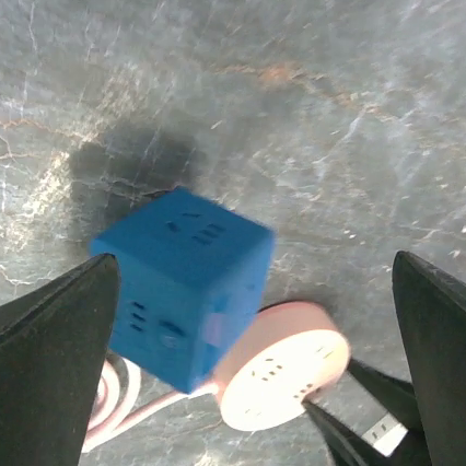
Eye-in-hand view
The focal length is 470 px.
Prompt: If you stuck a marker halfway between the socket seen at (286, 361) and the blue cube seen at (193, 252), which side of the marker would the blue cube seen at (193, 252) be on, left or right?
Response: Left.

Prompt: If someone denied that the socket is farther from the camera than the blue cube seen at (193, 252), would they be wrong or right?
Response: Wrong.

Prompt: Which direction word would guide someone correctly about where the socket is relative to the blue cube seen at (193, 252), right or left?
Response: Right.

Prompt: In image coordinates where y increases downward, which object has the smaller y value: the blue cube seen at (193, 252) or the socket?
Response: The blue cube.

